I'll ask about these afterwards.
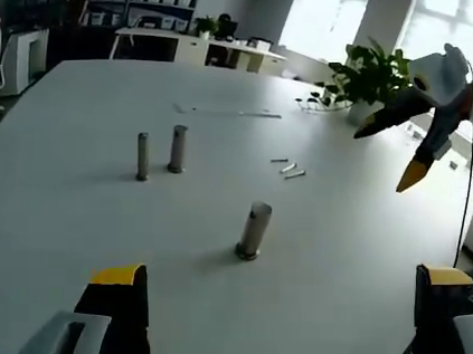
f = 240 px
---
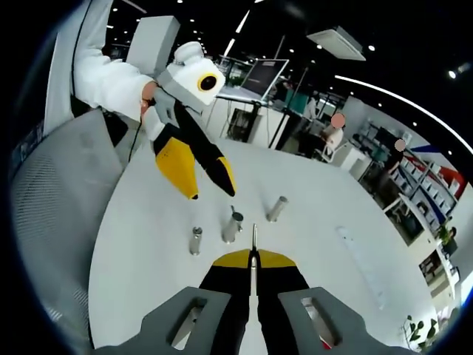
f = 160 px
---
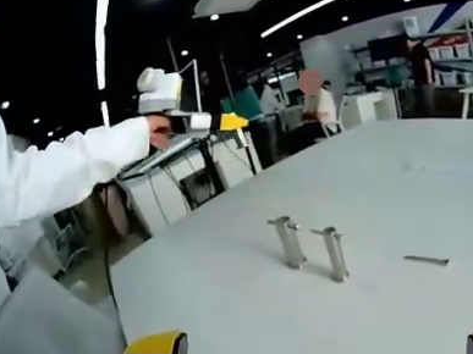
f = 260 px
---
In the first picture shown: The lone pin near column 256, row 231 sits 22 cm from the camera.
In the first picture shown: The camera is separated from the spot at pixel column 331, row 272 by 24 cm.
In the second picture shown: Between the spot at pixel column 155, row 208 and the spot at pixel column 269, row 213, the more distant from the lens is the spot at pixel column 269, row 213.
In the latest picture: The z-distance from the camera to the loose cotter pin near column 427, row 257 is 21 cm.
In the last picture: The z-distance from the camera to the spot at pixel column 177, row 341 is 9 cm.
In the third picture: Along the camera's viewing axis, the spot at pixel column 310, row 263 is 29 cm out.
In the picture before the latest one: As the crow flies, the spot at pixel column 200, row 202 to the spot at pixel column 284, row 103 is 185 cm.
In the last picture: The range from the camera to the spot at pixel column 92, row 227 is 362 cm.
